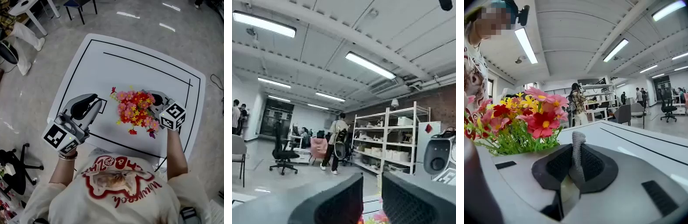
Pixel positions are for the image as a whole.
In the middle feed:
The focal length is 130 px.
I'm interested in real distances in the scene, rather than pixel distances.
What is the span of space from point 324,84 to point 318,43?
250.3cm

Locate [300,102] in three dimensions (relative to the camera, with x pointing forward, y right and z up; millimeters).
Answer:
(6271, -2070, 446)

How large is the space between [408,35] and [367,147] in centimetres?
368.2

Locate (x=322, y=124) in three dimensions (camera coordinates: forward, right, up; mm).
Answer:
(6708, -1101, -612)

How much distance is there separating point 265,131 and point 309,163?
3427 mm

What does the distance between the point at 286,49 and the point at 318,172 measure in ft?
11.04

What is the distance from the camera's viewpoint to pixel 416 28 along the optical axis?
1797mm

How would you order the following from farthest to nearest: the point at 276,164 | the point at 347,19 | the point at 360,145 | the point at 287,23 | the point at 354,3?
the point at 360,145
the point at 276,164
the point at 287,23
the point at 347,19
the point at 354,3

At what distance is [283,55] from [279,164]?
2937 millimetres

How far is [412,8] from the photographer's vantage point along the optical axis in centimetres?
145.3

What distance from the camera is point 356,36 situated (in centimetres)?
222.3

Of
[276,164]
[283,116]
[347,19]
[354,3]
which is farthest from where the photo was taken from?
[283,116]

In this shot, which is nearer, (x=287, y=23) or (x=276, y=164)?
(x=287, y=23)

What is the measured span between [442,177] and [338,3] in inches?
94.72

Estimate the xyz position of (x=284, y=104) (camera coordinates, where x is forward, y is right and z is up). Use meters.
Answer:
(6.381, -2.947, 0.371)

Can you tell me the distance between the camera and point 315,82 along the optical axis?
17.400 ft

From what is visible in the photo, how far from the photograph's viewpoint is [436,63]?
248.5cm

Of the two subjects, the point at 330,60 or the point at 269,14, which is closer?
the point at 269,14

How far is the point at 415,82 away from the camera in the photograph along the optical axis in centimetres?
315.1

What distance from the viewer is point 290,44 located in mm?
3033

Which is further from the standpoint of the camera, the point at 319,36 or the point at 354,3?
the point at 319,36

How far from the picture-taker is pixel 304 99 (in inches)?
246.47

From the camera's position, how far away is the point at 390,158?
3.10 metres
